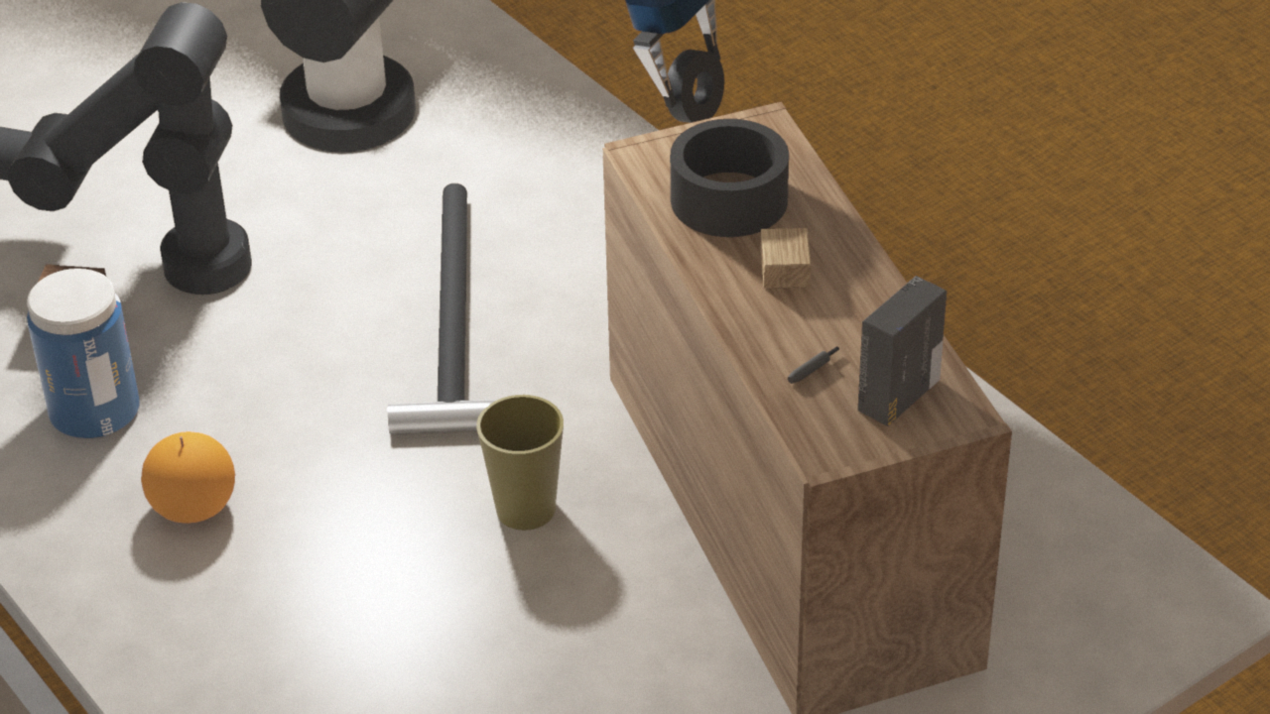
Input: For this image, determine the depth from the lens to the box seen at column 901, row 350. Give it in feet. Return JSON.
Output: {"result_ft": 6.3}
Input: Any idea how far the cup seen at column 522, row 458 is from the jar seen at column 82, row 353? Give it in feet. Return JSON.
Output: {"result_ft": 1.3}
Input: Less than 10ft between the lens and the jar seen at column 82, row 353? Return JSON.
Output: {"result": true}
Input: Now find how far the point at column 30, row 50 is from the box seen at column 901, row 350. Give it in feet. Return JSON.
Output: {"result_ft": 4.2}
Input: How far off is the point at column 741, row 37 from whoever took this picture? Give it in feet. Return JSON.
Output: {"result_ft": 13.1}
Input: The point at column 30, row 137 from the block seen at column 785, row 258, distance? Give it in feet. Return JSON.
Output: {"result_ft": 2.6}
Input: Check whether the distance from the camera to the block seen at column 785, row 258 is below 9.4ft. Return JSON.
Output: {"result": true}
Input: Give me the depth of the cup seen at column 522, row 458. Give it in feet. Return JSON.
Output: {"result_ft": 7.2}
